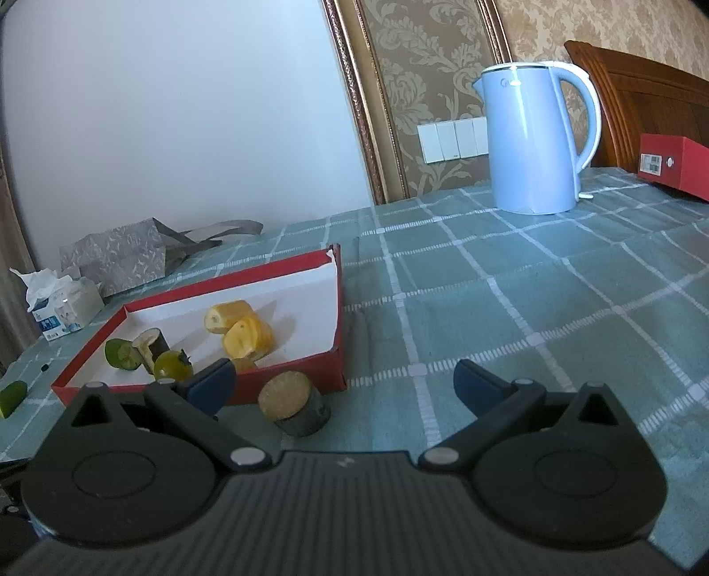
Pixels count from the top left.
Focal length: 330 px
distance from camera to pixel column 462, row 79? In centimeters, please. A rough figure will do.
It's roughly 63cm from the lens.
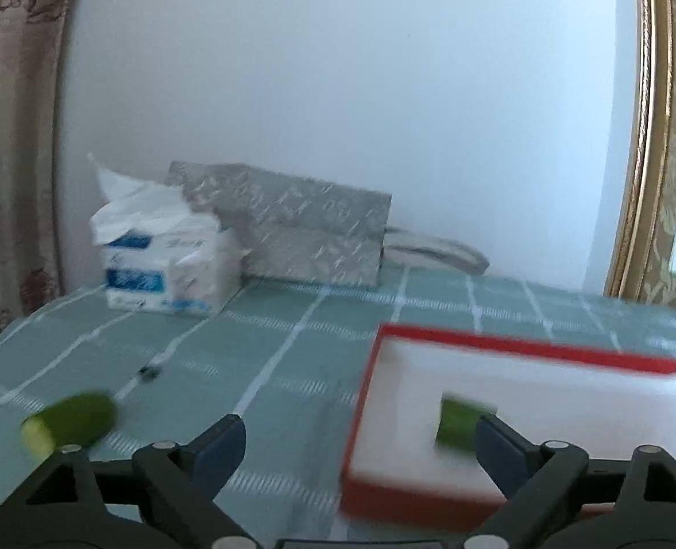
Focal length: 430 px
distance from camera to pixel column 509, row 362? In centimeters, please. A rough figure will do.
It's roughly 35cm from the lens.
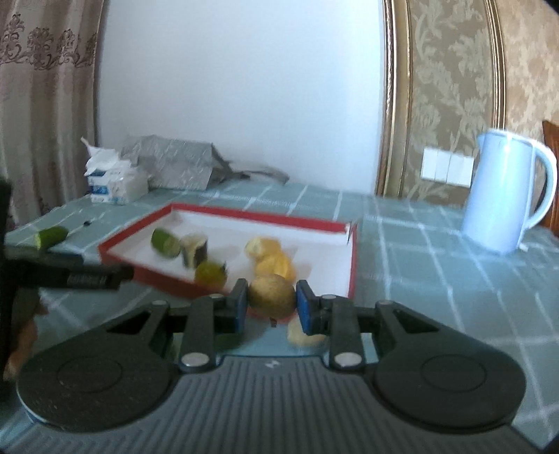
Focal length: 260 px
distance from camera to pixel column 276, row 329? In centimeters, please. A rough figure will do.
It's roughly 24cm from the lens.
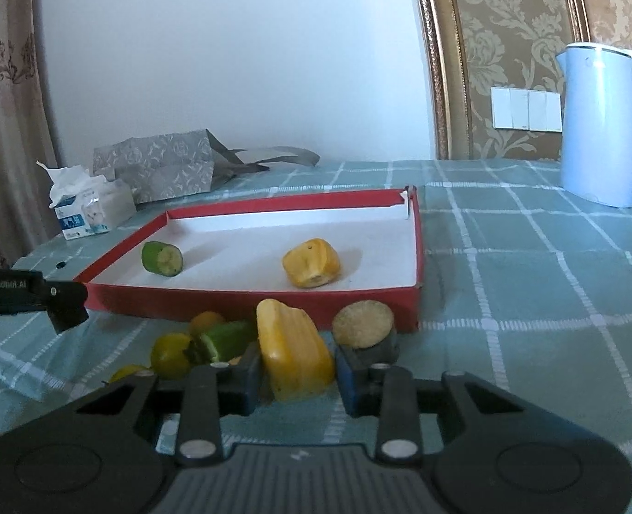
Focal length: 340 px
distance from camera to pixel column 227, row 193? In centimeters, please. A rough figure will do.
It's roughly 59cm from the lens.
